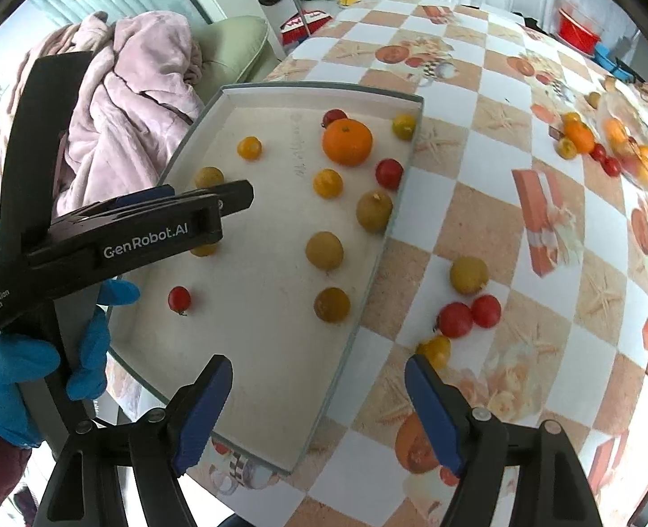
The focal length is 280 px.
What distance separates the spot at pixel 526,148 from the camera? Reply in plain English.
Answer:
Measured from the camera, the spot at pixel 526,148 is 185 mm away.
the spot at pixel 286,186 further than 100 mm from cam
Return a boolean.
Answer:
true
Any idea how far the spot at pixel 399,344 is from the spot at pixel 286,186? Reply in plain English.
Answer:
A string stretched from the spot at pixel 399,344 to the spot at pixel 286,186 would measure 148 mm.
